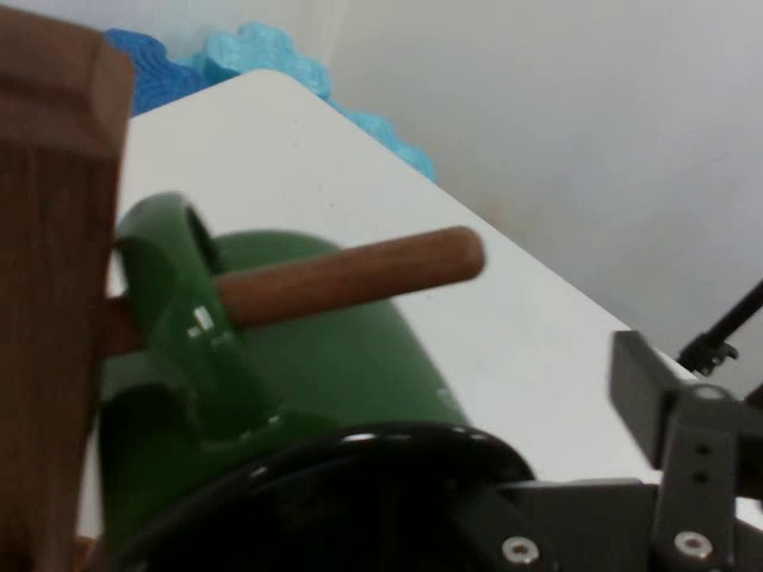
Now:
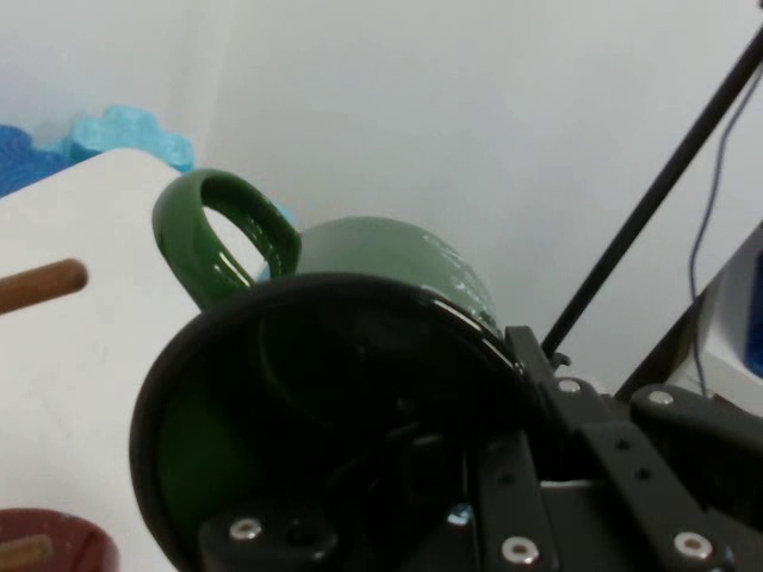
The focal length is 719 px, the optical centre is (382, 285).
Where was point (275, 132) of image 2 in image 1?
[405, 65]
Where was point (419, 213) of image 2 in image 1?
[555, 167]
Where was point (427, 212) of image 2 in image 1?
[565, 166]
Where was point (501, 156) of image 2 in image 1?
[665, 109]
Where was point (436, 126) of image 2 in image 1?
[593, 69]
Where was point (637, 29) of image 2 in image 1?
out of view
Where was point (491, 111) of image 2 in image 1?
[662, 55]
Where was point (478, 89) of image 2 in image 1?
[651, 29]
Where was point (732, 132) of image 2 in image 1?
out of view
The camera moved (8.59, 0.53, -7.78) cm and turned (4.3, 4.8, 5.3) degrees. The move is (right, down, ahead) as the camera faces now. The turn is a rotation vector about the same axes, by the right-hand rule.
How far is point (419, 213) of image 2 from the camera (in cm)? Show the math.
Same point in image 1: (555, 167)
Lens distortion: small
With the camera's turn undone = (555, 167) rotated by (-4.3, -4.8, -5.3) degrees = (482, 211)
Shift in x = 482 - 419 = 63 px
Pixels from centre = 482 - 382 = 100 px
Depth = (focal length · move right - pixels from centre · move ahead) / shift = (719 · 8.59 - 100 · (-7.78)) / 63 = (6176.21 - (-778)) / 63 = 6954.21 / 63 = 110.4 cm
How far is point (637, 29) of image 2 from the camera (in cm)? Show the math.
Same point in image 1: out of view, so can't triangulate
Depth by eye ≈ 86.6 cm
